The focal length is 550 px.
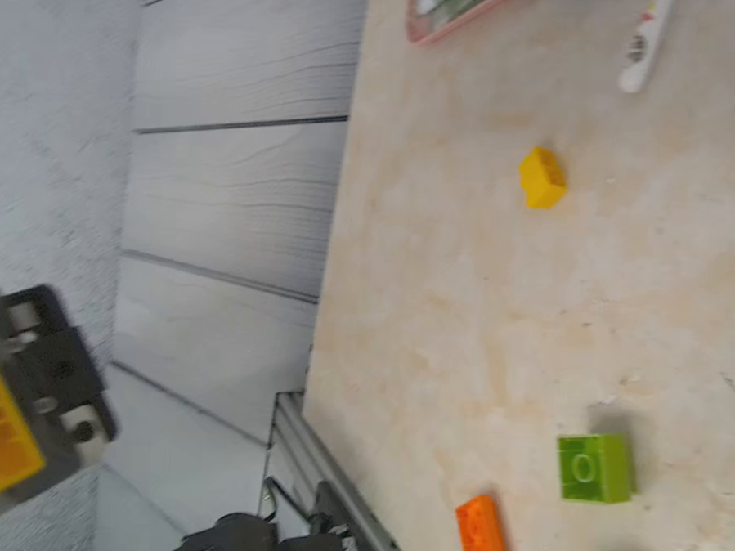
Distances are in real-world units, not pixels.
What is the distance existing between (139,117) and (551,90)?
1.660 feet

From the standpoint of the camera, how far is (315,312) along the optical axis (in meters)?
0.768

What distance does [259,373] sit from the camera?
0.785 meters

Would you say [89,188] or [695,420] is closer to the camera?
[695,420]

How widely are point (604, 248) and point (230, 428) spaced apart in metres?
0.640

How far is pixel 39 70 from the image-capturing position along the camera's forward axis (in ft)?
2.131

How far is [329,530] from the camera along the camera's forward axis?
21.08 inches

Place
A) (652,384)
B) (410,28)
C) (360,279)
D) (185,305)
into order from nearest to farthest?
(652,384) → (410,28) → (360,279) → (185,305)

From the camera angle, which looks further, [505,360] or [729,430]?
[505,360]

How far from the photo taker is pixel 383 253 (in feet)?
1.809

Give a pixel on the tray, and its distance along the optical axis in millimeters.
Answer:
[470, 15], 435 millimeters

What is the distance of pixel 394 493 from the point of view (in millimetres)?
482

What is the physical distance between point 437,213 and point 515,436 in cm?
19.1

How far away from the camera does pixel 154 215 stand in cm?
71.1

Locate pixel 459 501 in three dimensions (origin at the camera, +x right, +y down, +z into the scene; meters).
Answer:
(0.070, 0.155, 0.394)

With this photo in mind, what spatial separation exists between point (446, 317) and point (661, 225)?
7.97 inches

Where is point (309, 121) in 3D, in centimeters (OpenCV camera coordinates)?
(-6.4, -17.4, 69.9)

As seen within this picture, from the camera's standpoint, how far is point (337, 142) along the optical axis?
0.709 m
